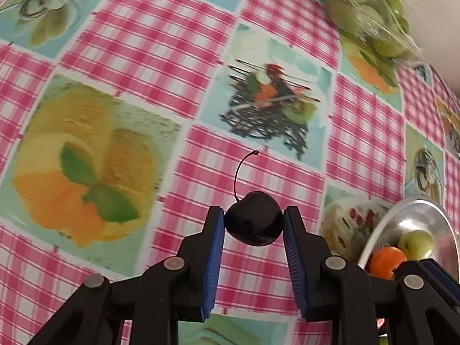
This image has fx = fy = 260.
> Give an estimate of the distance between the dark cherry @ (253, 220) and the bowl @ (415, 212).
228 millimetres
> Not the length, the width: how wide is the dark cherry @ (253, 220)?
26 millimetres
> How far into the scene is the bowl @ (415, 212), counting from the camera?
248 millimetres
